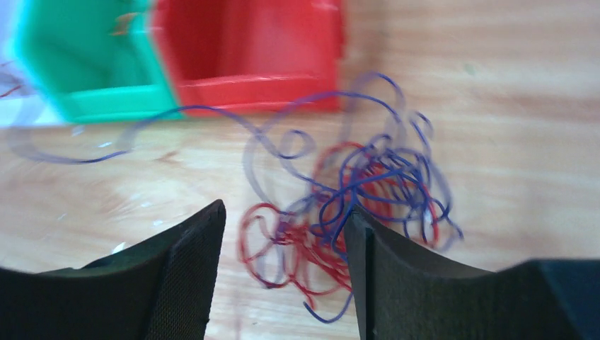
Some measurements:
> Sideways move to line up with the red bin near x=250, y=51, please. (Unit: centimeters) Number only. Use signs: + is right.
-3.5
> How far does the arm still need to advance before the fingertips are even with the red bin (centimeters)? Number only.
16.4
